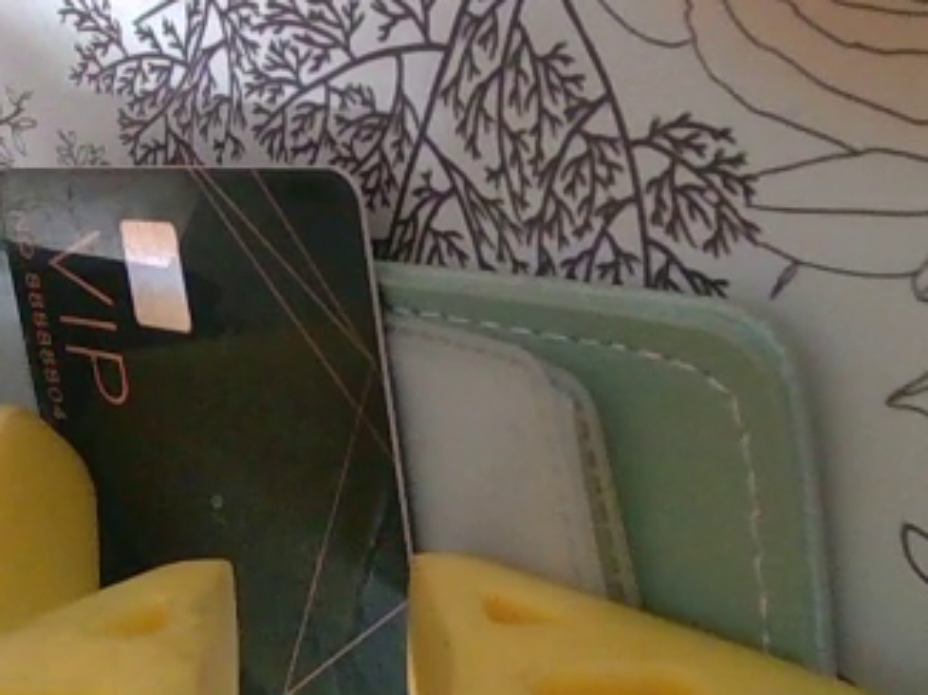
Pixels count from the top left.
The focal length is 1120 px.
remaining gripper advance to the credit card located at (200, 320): 21 mm.
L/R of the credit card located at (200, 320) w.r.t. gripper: Left.
